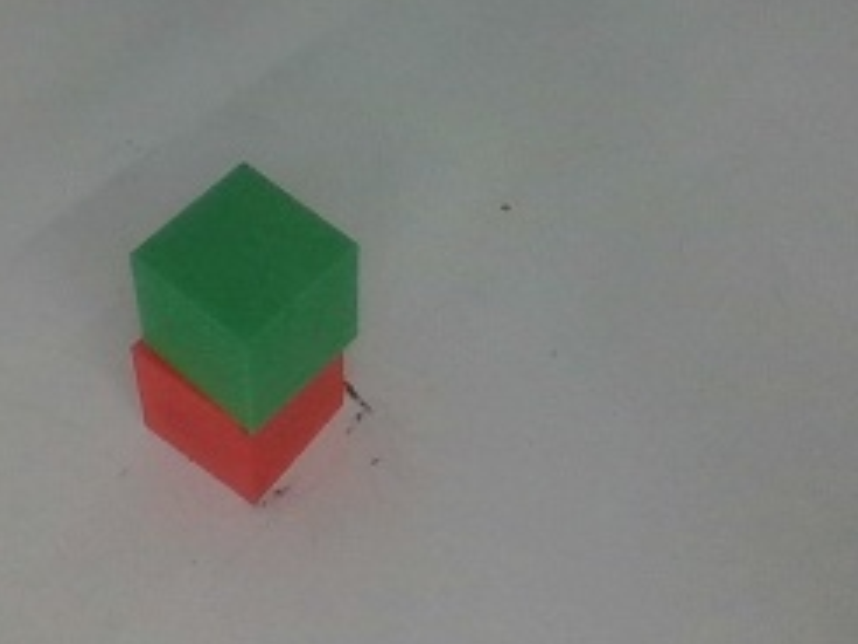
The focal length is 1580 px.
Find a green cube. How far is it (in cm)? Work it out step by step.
Pixel: (246, 271)
Edge pixels: (174, 365), (321, 219)
Size in pixels = sqrt((321 - 174)^2 + (365 - 219)^2) = 207 px
Real size ≈ 6.5 cm
Distance = focal length * real size / size in pixels = 1580 * 6.5 / 207 = 49.6 cm
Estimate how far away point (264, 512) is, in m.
0.531
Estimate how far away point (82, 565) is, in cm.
52.1
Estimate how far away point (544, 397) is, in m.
0.555
